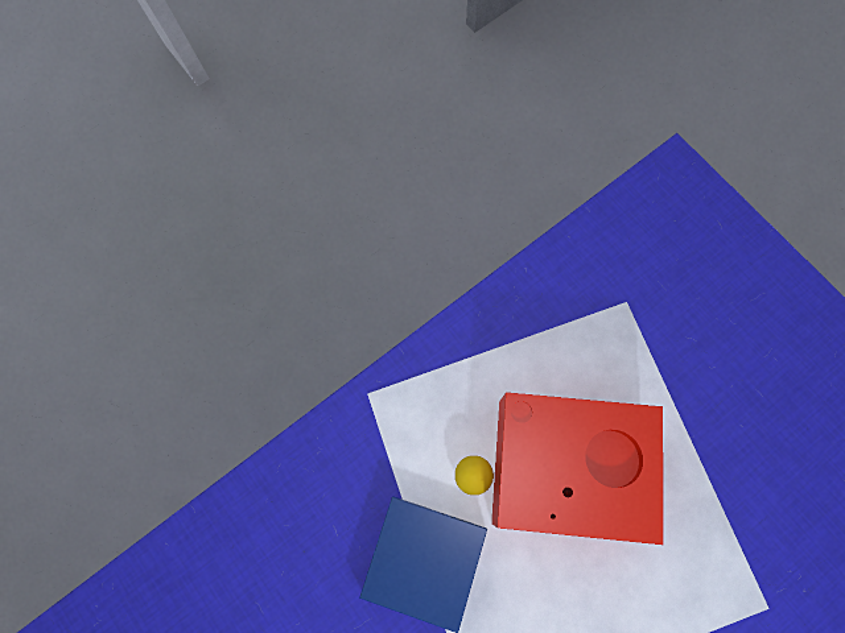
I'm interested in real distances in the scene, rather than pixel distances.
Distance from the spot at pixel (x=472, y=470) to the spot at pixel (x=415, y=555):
0.10 m
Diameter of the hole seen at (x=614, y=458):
0.05 m
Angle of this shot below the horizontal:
75 deg
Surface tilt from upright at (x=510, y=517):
90 deg
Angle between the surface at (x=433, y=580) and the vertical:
90 deg
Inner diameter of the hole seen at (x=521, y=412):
0.02 m
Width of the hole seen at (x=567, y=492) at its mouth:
0.01 m
